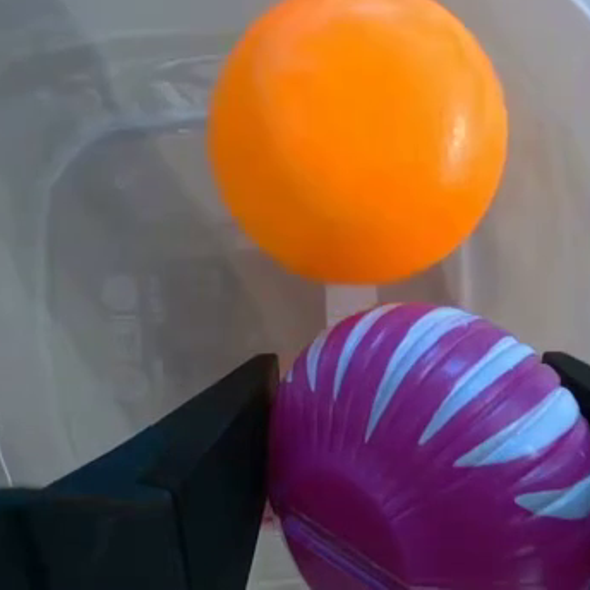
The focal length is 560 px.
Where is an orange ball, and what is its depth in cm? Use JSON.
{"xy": [357, 138], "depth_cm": 8.3}
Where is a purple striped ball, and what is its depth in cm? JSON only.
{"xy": [436, 489], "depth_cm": 6.8}
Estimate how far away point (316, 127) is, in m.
0.08
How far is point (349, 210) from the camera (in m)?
0.09
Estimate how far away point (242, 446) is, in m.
0.08
